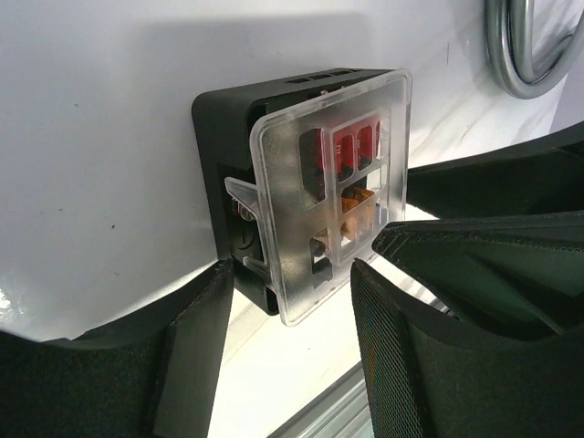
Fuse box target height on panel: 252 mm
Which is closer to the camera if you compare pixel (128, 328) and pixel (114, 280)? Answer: Pixel (128, 328)
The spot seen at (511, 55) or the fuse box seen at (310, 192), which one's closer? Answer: The fuse box
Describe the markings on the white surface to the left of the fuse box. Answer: The white surface has small dark specks and faint scuffs scattered across it.
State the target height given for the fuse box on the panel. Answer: 252 mm
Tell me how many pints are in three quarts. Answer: There are six pints in three quarts.
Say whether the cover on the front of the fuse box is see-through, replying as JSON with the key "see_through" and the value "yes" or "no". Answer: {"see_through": "yes"}
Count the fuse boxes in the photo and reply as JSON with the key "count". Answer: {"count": 1}
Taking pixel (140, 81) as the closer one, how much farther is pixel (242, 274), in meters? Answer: 0.031 meters
